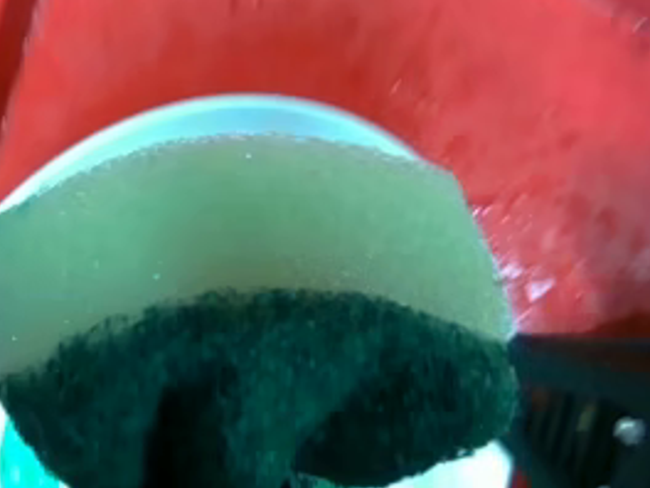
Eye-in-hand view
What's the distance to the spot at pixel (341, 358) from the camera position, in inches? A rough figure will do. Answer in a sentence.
The spot at pixel (341, 358) sits 3 in from the camera.
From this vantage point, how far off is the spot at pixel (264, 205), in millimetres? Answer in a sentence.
From the lens, the spot at pixel (264, 205) is about 78 mm away.
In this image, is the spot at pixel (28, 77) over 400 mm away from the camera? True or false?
False.
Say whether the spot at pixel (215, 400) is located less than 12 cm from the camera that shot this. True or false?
True.
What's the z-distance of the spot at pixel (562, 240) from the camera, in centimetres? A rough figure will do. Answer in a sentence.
The range from the camera to the spot at pixel (562, 240) is 29 cm.
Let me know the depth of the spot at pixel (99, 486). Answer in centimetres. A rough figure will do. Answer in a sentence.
From the viewpoint of this photo, the spot at pixel (99, 486) is 8 cm away.
